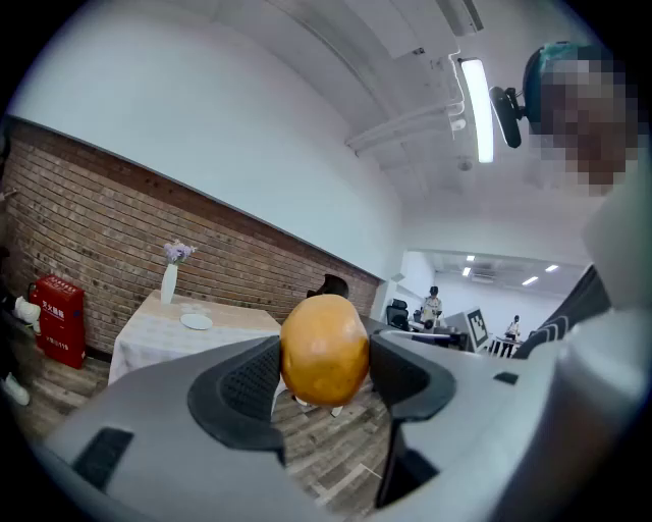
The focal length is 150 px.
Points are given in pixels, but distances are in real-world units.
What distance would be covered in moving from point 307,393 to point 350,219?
6.193 feet

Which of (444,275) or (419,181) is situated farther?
(444,275)

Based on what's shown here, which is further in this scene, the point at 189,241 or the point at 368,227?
the point at 368,227

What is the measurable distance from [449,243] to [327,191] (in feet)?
7.165

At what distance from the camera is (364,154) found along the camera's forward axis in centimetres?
181.6

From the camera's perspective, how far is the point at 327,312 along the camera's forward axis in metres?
0.097

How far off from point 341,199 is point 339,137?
805mm

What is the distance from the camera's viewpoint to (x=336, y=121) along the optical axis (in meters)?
1.510

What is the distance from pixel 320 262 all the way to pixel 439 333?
5.164 ft

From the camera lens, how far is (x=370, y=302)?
2664 millimetres

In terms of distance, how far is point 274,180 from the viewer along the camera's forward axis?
1134 mm

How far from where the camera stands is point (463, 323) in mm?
175

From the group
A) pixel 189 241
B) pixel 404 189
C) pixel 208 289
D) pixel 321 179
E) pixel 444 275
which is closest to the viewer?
pixel 189 241

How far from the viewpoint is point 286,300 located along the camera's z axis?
1.492 metres

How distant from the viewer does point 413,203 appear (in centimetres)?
285.6

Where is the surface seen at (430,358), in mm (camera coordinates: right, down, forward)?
(45, 42, 53)

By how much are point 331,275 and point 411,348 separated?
1.295 m

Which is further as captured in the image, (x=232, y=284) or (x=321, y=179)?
(x=321, y=179)

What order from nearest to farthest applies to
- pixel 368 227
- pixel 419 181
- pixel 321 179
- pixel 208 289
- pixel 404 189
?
pixel 208 289 < pixel 321 179 < pixel 368 227 < pixel 419 181 < pixel 404 189

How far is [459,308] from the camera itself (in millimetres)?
4683

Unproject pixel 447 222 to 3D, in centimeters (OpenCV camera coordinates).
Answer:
(213.7, -67.1, 227.0)

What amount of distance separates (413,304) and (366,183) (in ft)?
13.670

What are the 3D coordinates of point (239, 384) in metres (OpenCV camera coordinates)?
(-0.038, 0.054, 0.051)
